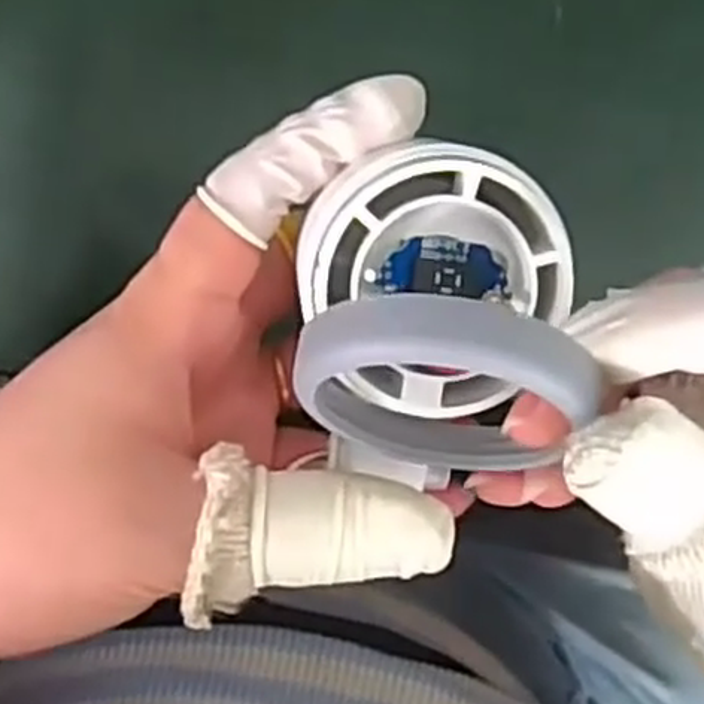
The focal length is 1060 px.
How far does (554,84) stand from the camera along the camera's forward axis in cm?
34.3

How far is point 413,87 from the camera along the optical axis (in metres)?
0.24

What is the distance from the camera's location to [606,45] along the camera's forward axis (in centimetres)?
34.6

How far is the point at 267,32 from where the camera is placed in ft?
1.13

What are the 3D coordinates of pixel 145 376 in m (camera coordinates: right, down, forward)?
(-0.043, 0.005, 0.225)

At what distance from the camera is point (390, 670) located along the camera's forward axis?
1.130ft

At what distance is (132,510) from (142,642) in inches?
5.51

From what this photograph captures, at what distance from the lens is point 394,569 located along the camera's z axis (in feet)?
0.71

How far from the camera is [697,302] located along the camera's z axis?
19.3 cm

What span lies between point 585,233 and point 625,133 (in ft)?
0.13

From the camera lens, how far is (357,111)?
0.769ft

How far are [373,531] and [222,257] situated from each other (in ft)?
0.23

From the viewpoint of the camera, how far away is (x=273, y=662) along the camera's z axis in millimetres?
342

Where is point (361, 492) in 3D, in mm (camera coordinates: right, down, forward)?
(2, 29, 220)

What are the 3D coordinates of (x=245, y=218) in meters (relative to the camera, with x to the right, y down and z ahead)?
(-0.023, -0.030, 0.235)
